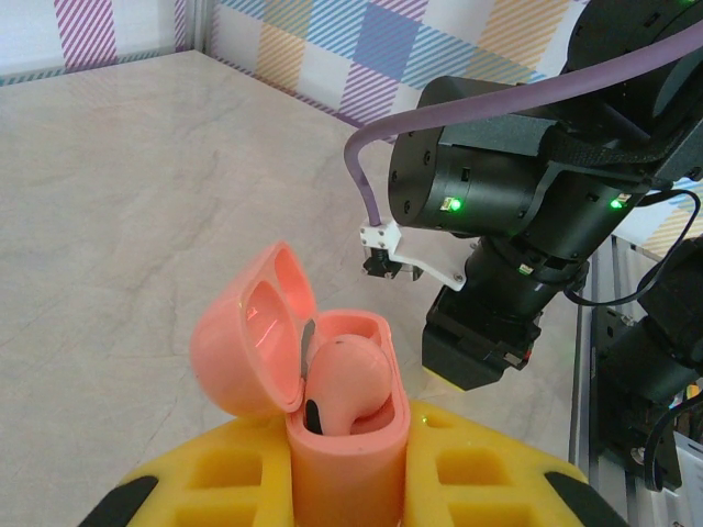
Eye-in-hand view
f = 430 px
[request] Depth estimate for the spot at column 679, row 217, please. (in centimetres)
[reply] 60.4
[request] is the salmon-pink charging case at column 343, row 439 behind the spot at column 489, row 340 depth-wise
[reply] No
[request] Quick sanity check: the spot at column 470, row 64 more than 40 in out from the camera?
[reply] No
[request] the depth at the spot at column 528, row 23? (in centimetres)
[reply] 56.9
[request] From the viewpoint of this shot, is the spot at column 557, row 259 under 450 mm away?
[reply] Yes
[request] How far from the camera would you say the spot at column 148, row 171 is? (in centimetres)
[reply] 45.9
